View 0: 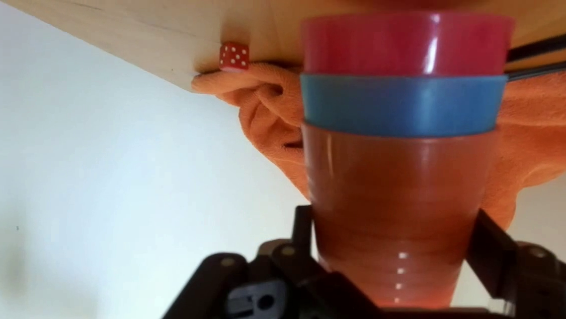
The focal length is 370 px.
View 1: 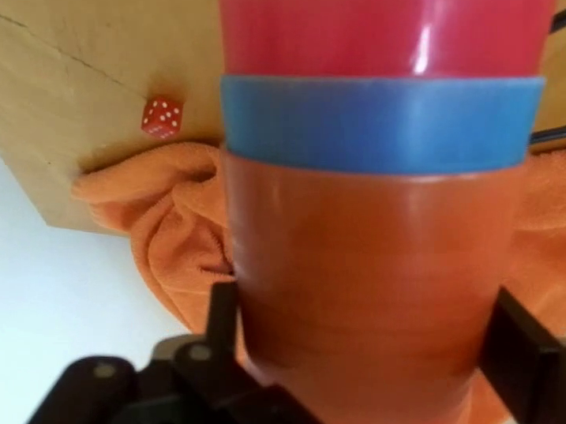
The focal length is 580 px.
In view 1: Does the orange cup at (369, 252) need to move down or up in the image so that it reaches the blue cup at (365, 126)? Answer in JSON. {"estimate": "up"}
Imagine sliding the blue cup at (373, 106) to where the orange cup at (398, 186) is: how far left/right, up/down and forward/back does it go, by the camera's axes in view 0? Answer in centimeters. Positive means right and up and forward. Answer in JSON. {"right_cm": 0.9, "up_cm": -2.4, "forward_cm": 0.9}
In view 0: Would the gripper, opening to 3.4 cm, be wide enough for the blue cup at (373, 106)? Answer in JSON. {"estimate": true}
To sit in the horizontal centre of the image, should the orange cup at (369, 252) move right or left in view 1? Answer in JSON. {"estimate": "left"}
